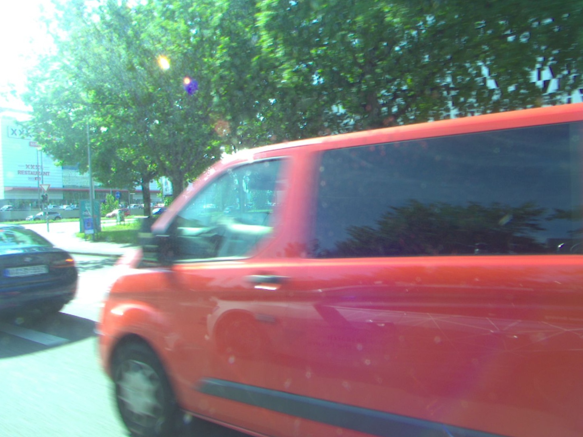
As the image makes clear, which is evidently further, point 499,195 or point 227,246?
point 227,246

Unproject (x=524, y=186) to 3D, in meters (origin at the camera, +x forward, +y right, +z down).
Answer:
(2.13, 1.26, -0.16)

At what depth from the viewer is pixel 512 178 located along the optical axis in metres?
2.09

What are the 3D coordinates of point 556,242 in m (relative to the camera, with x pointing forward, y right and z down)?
(1.60, 1.07, 0.09)

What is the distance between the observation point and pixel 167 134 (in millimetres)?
20939

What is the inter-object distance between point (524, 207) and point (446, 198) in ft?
1.40

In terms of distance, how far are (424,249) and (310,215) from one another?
625 mm

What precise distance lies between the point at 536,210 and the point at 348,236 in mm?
938

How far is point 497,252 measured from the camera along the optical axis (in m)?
1.59

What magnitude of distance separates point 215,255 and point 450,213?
139 cm

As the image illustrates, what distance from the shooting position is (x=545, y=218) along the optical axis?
68.2 inches

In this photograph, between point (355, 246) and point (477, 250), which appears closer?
point (477, 250)

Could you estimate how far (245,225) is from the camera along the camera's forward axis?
2583mm

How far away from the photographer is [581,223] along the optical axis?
58.5 inches

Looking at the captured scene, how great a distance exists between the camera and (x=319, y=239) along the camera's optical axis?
81.2 inches

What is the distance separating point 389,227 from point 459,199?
0.42m

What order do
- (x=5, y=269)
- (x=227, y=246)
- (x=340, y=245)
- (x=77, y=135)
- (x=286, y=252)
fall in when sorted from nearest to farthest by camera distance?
(x=340, y=245) → (x=286, y=252) → (x=227, y=246) → (x=5, y=269) → (x=77, y=135)

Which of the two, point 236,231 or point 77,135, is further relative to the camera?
point 77,135

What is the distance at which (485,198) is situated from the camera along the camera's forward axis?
2.04 m

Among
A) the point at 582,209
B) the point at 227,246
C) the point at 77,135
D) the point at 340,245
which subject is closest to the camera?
the point at 582,209

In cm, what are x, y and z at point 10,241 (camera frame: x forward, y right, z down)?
(678, -484, 37)

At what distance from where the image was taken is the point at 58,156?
27.2 meters

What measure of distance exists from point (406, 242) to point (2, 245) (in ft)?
18.7
